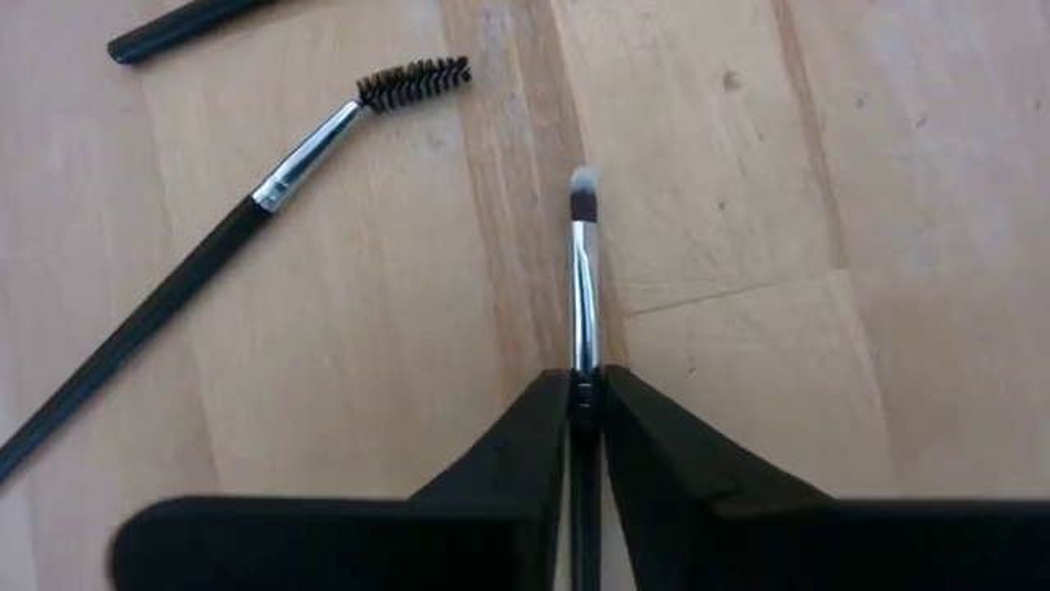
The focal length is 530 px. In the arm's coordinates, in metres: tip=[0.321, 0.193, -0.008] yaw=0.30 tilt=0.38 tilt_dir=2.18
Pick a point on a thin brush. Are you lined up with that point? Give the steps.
Thin brush: pixel (579, 279)
Going straight down, the gripper lands at: (577, 387)
Gap right in the image ≈ 0.000 m
Gap up in the image ≈ 0.022 m
Image right, in the arm's axes = (cos(yaw), sin(yaw)) = (cos(0.30), sin(0.30)) = (0.955, 0.296)
Image up, in the arm's axes = (-sin(yaw), cos(yaw)) = (-0.296, 0.955)
Move = gap right × image right + gap up × image up = 0.000 × (0.955, 0.296) + 0.022 × (-0.296, 0.955) = (-0.007, 0.021) m
New position = tip + move = (0.321, 0.193) + (-0.007, 0.021) = (0.314, 0.214) m
Distance to move = √((-0.007)² + 0.021²) = 0.022 m
Lined up (within 0.02 m)? 0.022 ≥ 0.02, so no
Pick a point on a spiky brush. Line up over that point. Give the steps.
Spiky brush: pixel (246, 222)
Going straight down, the gripper lands at: (577, 387)
Gap right in the image ≈ -0.069 m
Gap up in the image ≈ 0.035 m
Image right, in the arm's axes = (cos(yaw), sin(yaw)) = (cos(0.30), sin(0.30)) = (0.955, 0.296)
Image up, in the arm's axes = (-sin(yaw), cos(yaw)) = (-0.296, 0.955)
Move = gap right × image right + gap up × image up = -0.069 × (0.955, 0.296) + 0.035 × (-0.296, 0.955) = (-0.076, 0.013) m
New position = tip + move = (0.321, 0.193) + (-0.076, 0.013) = (0.245, 0.206) m
Distance to move = √((-0.076)² + 0.013²) = 0.077 m
Lined up to begin with (within 0.02 m)? 0.077 ≥ 0.02, so no
